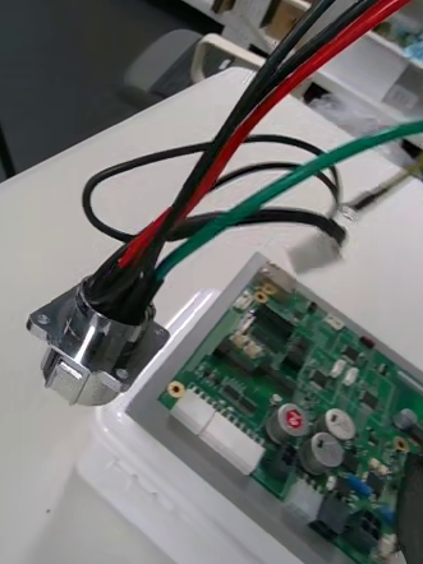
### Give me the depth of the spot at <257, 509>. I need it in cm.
25.8 cm

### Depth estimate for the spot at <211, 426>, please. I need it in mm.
267 mm

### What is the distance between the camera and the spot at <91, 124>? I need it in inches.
68.9 in

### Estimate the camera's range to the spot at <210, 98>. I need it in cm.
81.0 cm

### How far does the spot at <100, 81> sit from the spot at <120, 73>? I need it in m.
0.137 m

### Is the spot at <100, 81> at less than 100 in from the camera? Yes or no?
yes

